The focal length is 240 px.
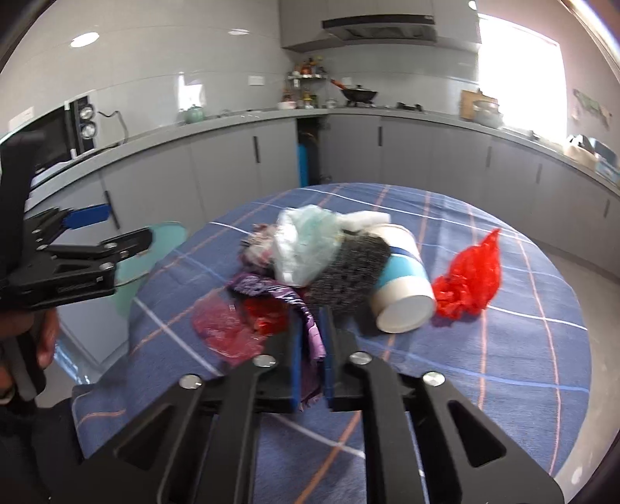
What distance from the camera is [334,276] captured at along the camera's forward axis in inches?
6.20

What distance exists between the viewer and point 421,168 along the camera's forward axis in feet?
4.91

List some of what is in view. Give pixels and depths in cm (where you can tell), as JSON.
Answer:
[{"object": "paper cup", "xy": [403, 285], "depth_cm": 16.9}, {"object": "red bag", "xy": [471, 279], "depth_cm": 17.8}, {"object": "microwave", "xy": [58, 136]}, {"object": "purple wrapper", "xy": [312, 330]}]

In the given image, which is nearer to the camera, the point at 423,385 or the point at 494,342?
the point at 423,385

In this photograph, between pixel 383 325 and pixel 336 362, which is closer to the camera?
pixel 336 362

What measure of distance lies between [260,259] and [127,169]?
0.77 metres

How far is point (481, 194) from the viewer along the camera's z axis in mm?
1321

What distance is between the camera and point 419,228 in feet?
1.12

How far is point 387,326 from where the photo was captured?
0.18 meters

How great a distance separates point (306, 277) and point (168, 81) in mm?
1624

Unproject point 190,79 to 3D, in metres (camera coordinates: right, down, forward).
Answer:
(-0.770, -1.158, 1.126)

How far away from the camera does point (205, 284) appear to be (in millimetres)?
249

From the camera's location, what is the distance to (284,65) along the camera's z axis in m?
1.77

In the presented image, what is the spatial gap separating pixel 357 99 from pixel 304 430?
205.6cm

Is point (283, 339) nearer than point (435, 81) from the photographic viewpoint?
Yes

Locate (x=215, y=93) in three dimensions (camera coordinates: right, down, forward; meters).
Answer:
(-0.655, -1.151, 1.336)

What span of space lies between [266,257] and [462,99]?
2.17 metres

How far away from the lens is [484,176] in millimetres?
1248
